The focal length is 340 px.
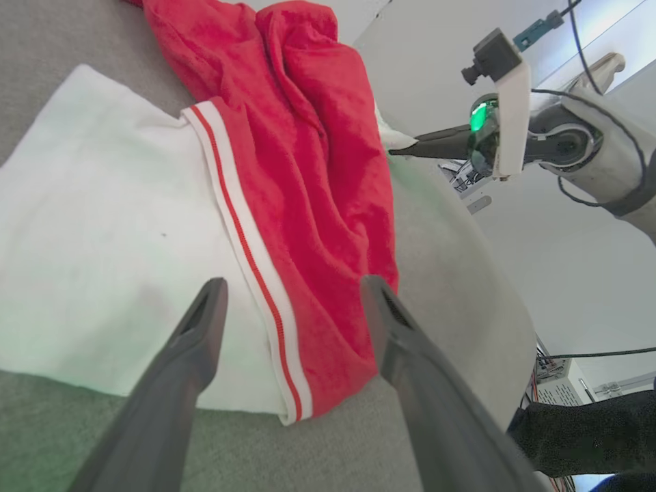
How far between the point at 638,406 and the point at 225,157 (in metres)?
0.937

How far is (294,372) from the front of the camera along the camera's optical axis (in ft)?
0.495

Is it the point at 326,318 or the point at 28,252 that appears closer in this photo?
the point at 28,252

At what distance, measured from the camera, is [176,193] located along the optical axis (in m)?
0.151

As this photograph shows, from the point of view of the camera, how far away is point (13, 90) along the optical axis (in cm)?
12.3

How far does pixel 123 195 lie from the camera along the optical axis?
0.433 ft

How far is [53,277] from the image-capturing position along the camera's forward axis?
104 mm

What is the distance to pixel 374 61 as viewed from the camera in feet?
2.709

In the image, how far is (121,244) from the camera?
0.406ft

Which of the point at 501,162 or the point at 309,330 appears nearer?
the point at 309,330

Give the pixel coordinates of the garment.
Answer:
(304,158)

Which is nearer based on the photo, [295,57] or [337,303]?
[337,303]

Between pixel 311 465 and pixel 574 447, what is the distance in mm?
870

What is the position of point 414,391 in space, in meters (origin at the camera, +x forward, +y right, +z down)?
(0.071, 0.017, 0.030)

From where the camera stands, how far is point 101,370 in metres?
0.104

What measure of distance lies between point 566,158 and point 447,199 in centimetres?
17.8

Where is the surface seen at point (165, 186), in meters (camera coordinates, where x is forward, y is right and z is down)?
(0.148, -0.075, -0.027)

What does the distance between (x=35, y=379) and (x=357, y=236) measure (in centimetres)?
15.1
